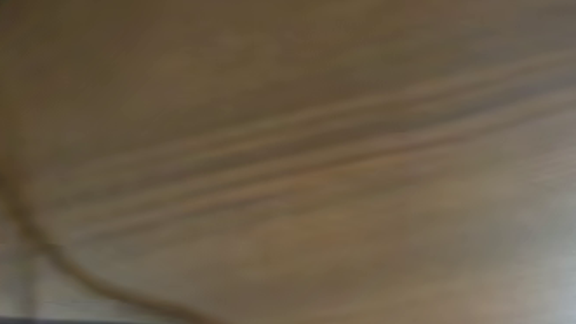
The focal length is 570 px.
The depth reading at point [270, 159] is 26.7cm.
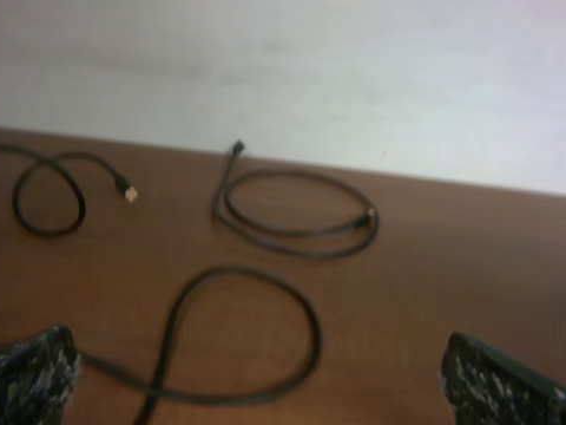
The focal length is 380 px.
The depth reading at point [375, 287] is 37.9cm.
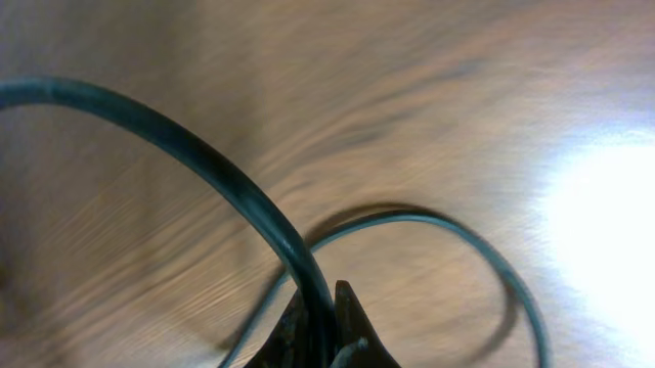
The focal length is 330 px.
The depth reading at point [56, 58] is 19.0cm.
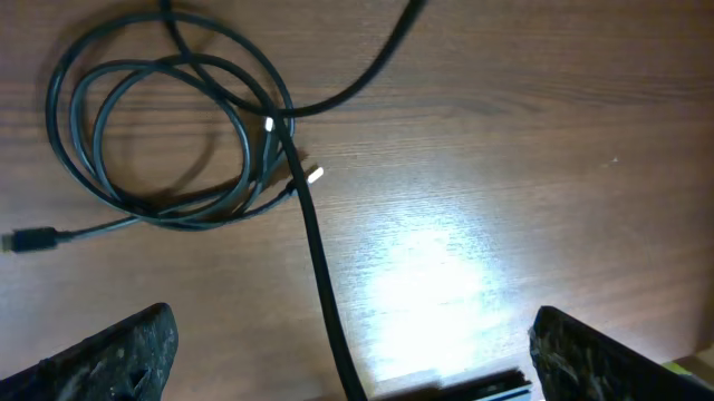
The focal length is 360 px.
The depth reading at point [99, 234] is 27.4cm.
